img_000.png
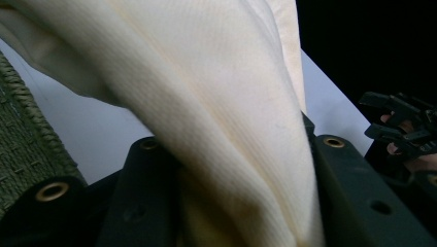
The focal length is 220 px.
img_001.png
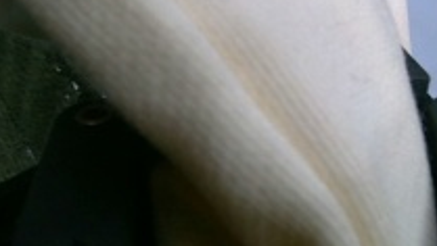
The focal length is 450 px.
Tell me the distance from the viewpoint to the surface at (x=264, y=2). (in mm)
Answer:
63 mm
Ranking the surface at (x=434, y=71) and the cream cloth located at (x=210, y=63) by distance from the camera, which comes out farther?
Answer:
the surface at (x=434, y=71)
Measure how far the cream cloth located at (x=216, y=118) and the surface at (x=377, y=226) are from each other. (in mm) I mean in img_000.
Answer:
44 mm
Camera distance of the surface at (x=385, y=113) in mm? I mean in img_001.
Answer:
68 mm
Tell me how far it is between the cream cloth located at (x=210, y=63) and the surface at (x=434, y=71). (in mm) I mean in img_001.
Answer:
487 mm
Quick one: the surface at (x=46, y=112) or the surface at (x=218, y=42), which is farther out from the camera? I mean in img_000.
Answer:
the surface at (x=46, y=112)
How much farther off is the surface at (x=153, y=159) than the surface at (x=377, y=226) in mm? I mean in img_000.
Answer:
29 mm
